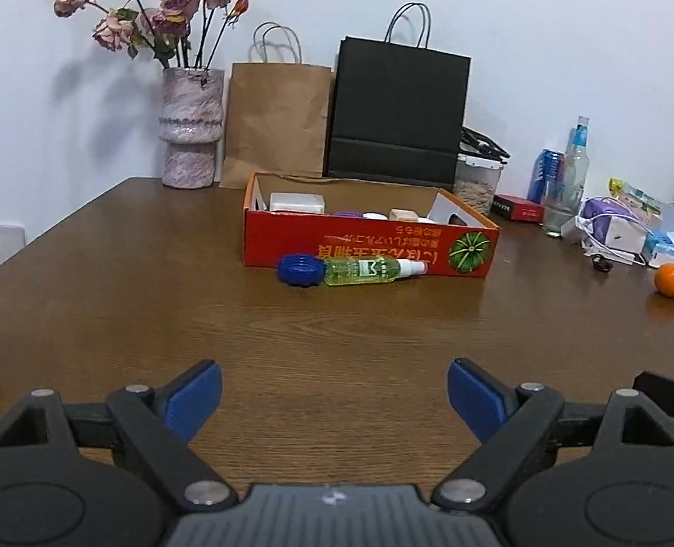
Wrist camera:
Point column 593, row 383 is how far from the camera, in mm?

367

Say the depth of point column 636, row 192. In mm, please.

933

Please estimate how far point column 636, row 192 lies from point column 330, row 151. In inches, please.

31.8

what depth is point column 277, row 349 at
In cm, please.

37.6

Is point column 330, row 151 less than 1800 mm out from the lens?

yes

